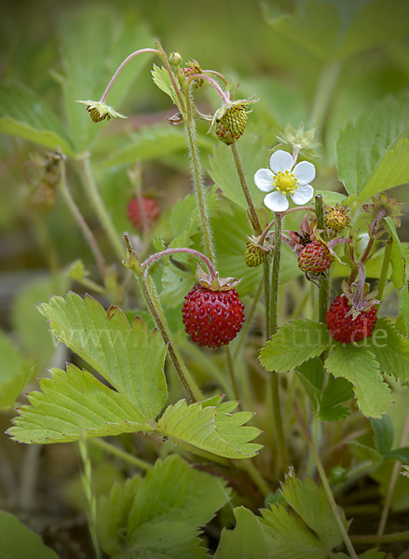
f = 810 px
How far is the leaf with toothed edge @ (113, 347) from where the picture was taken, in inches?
7.2 in

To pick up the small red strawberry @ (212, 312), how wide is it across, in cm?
1.3 cm

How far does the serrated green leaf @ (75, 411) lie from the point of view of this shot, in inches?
6.9 in

